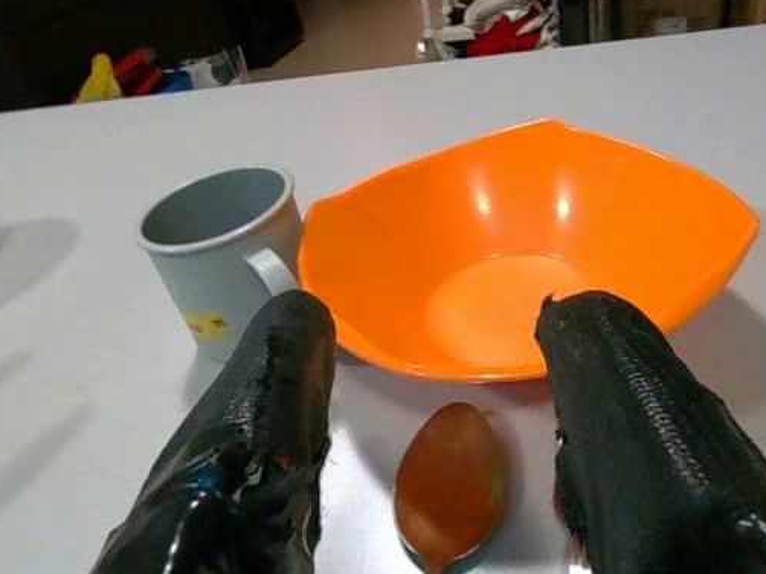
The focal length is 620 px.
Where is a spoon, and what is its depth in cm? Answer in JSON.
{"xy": [450, 486], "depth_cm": 23.2}
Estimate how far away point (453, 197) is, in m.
0.35
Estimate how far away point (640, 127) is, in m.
0.46
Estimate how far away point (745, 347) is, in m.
0.27
